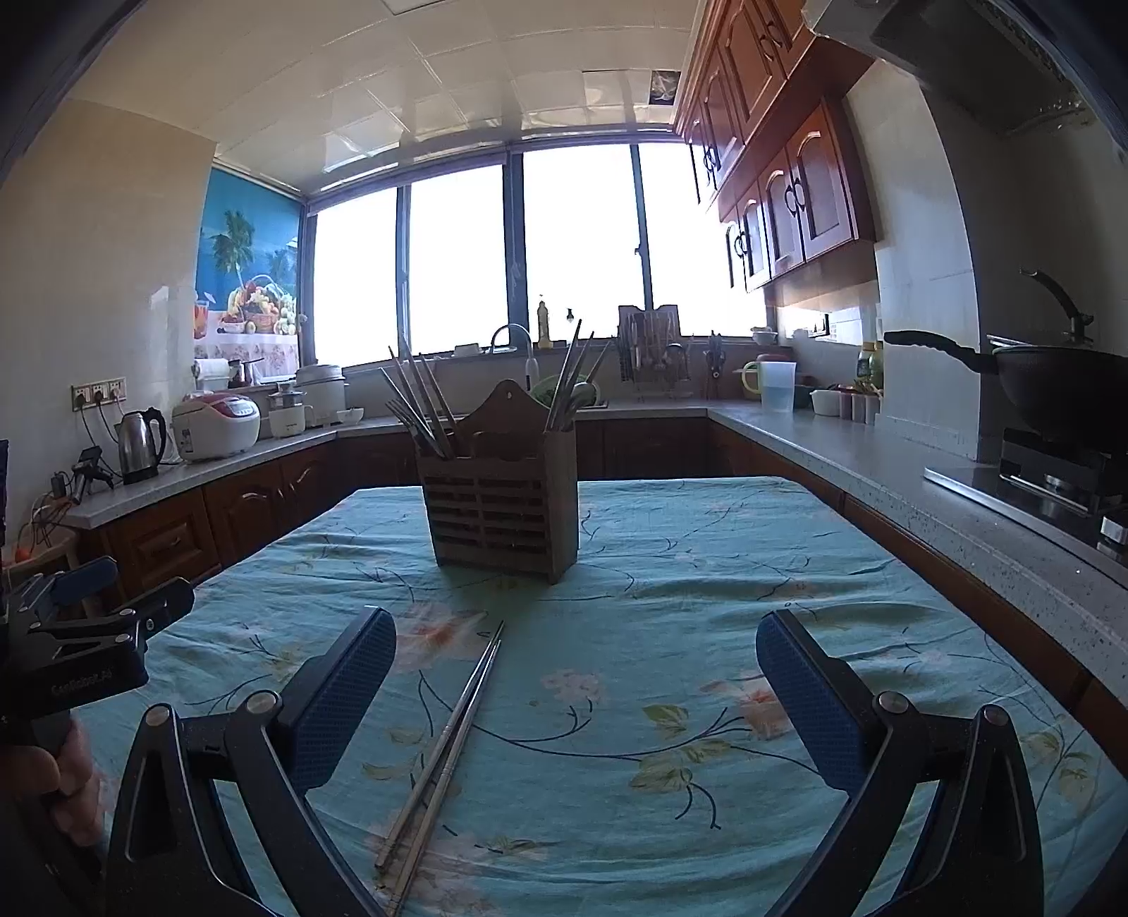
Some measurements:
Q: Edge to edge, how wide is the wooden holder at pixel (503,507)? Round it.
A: 15 centimeters
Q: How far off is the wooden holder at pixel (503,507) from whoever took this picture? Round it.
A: Around 39 centimeters.
